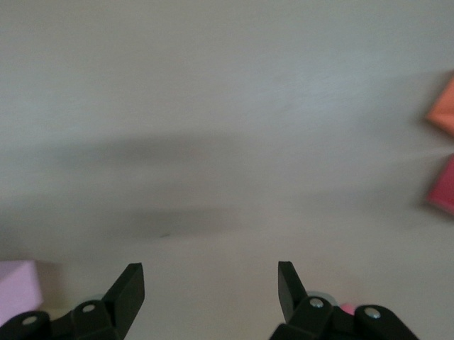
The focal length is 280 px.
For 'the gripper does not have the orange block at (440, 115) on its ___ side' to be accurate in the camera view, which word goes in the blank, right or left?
left
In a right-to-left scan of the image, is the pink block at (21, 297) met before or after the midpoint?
after
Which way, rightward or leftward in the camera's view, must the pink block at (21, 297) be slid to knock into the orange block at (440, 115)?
rightward
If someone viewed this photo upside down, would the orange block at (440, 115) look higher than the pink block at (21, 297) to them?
no
